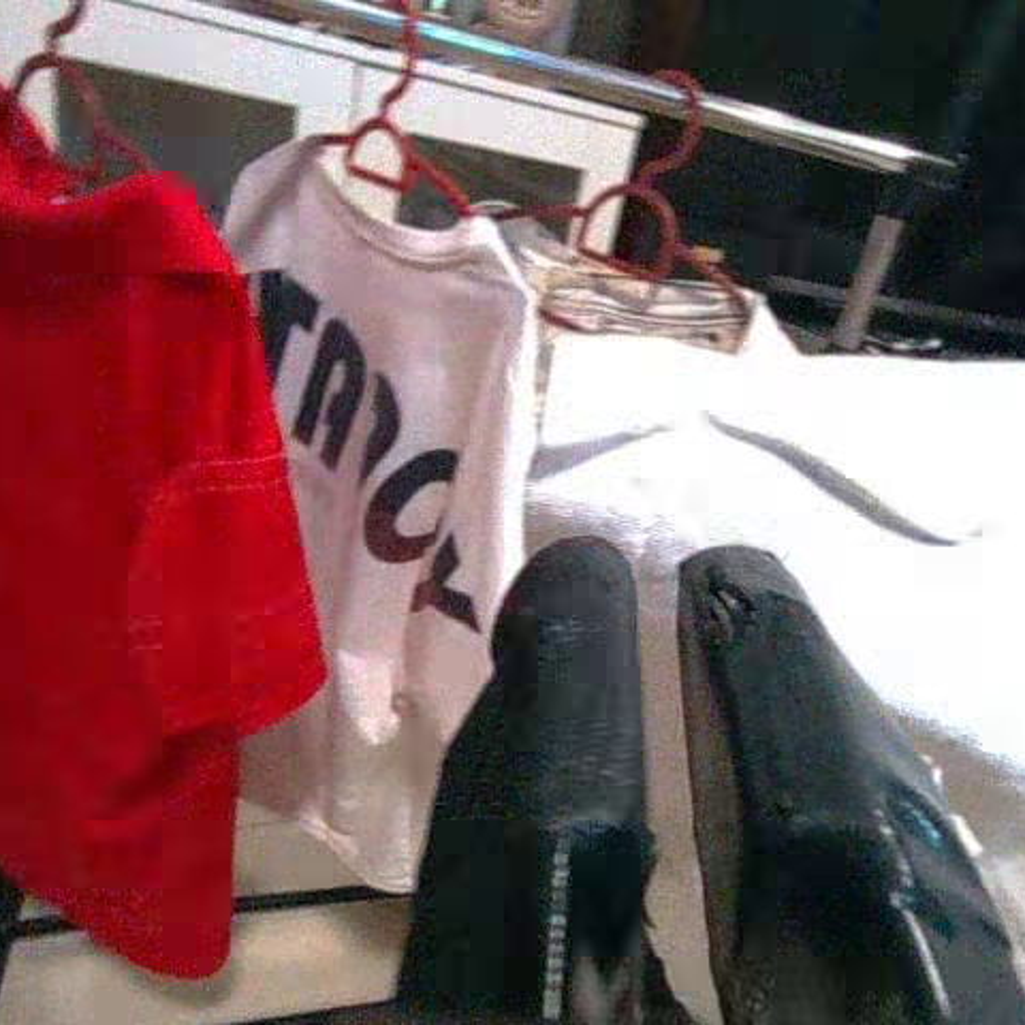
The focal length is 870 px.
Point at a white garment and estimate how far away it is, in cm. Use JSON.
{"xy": [398, 329], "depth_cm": 54.1}
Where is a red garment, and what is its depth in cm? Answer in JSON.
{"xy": [95, 438], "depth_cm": 50.3}
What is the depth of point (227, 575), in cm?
48.2
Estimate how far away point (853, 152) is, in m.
0.66
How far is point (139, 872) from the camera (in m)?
0.66
